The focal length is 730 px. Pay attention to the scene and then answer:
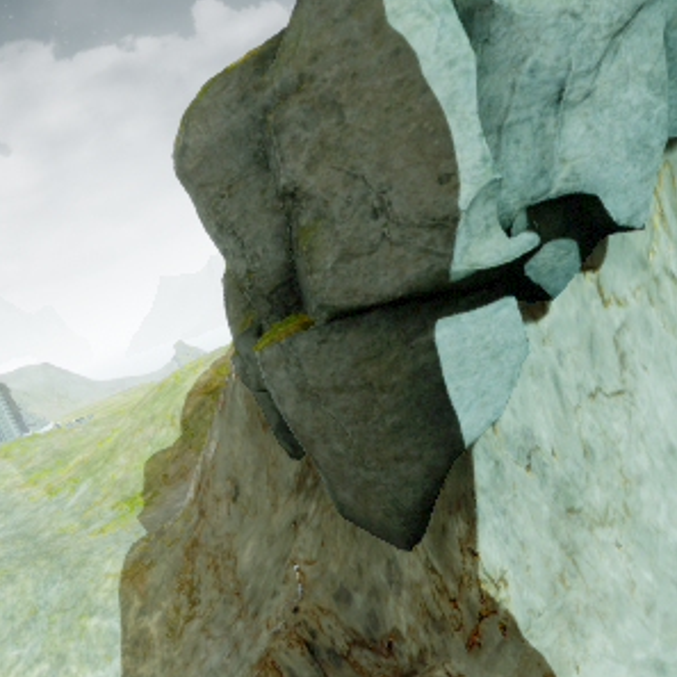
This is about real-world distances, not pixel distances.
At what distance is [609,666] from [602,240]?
795cm

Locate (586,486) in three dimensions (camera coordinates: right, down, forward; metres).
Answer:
(4.79, 2.97, 14.38)

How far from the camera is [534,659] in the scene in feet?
44.6

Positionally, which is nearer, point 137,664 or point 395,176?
point 395,176

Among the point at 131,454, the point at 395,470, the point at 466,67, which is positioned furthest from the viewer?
the point at 131,454

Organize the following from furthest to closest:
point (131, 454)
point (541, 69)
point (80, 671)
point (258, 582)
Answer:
point (131, 454) > point (80, 671) > point (258, 582) > point (541, 69)

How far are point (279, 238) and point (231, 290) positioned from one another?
7.04 ft

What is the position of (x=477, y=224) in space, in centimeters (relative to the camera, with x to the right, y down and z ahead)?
(239, -185, 1385)

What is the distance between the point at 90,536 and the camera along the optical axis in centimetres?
2438

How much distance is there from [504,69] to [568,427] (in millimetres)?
6457

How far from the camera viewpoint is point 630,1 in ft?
42.7

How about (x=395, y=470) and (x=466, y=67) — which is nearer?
(x=466, y=67)

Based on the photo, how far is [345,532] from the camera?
51.9 feet

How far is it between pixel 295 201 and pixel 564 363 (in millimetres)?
6118

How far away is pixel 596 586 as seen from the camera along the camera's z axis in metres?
13.7

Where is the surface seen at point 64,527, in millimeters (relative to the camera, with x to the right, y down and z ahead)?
(-10718, 7391, 26848)

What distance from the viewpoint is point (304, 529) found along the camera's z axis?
53.8ft

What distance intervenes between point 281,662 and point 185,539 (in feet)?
20.9

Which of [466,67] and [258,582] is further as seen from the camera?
[258,582]

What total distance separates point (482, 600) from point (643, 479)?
3.89 m

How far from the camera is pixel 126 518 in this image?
25386 mm

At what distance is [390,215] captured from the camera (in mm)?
13914

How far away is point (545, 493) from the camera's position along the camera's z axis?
48.0ft
